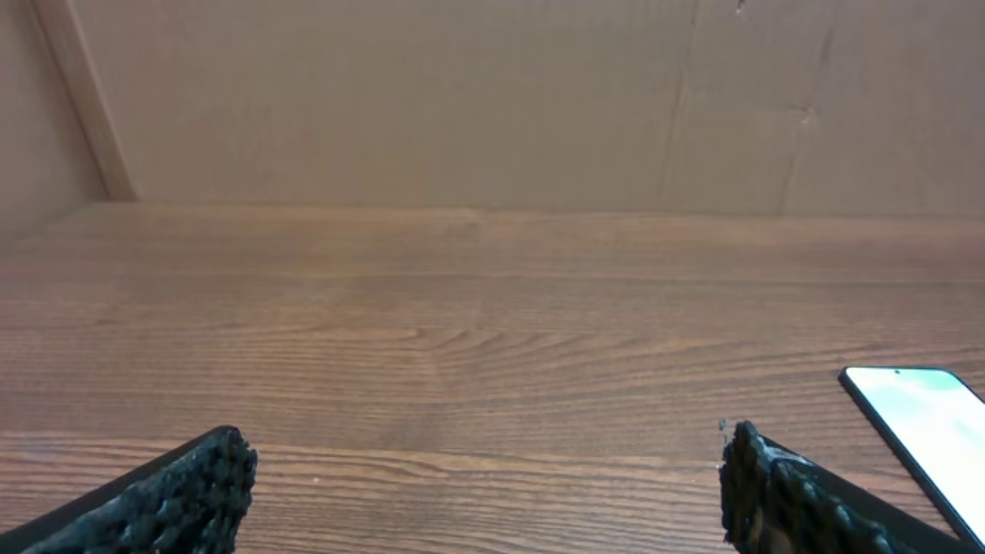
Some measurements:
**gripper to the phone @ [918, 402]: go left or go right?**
Right.

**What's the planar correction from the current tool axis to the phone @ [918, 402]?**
0.280 m to the right / 0.145 m down.

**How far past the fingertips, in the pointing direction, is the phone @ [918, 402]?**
Approximately 0.187 m.

